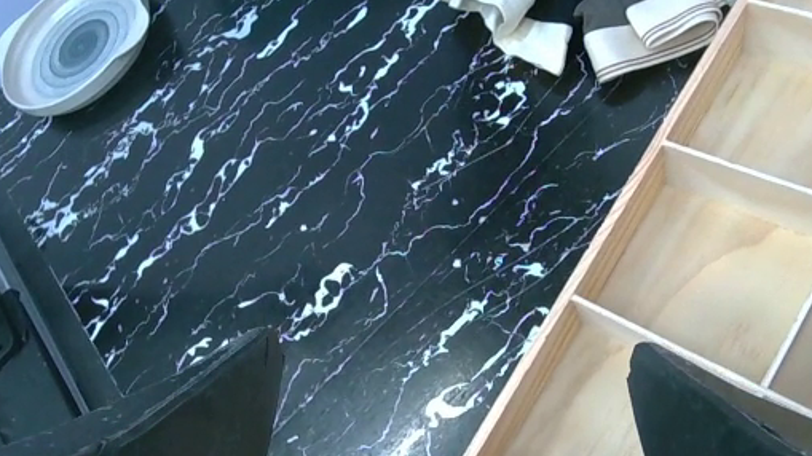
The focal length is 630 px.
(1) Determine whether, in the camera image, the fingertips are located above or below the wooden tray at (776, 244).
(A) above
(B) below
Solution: (B)
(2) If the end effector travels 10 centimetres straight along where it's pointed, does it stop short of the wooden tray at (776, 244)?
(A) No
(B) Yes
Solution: (B)
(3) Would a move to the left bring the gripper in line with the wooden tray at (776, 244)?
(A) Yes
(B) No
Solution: (B)
